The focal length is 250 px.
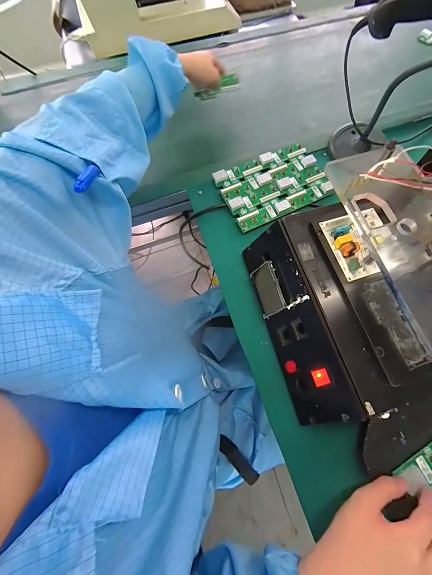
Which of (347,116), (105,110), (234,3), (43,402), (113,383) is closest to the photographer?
(43,402)

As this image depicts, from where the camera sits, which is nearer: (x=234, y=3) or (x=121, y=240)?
(x=121, y=240)

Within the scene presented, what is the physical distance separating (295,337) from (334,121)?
47.7 cm

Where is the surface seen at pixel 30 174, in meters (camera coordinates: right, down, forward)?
(-0.168, -0.108, 0.248)

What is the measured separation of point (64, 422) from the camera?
19.1 centimetres

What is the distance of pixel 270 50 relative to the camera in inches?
23.37

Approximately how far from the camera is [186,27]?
0.672m

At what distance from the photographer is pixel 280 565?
0.278m

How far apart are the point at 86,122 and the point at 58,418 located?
31.6 cm

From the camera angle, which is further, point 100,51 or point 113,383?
point 100,51

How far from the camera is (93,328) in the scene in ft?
0.696

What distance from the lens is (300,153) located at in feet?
1.505

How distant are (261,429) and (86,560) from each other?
43.4cm

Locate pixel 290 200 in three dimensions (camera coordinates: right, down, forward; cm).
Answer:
(14.1, -16.2, 43.2)

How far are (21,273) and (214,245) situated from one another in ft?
0.910

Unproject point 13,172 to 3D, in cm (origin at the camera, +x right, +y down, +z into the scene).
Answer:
(-17.4, -10.5, 23.8)

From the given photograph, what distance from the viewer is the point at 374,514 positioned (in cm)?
26.4

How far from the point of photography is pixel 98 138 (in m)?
0.315

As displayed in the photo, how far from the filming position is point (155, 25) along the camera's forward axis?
664mm

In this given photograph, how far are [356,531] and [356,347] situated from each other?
0.558 ft

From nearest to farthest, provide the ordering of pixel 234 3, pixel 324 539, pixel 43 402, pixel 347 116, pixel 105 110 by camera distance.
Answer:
pixel 43 402 < pixel 324 539 < pixel 105 110 < pixel 347 116 < pixel 234 3

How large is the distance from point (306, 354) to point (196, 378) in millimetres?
157

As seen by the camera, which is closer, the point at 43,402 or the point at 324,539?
the point at 43,402
